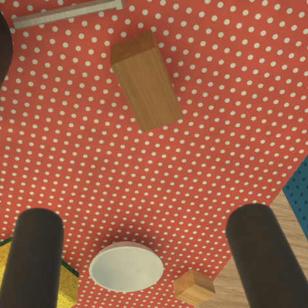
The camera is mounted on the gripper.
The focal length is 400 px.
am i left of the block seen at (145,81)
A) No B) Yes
B

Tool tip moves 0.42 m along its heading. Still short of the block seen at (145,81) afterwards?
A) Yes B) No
B

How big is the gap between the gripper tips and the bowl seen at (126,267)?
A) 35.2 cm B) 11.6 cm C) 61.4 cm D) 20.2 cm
A

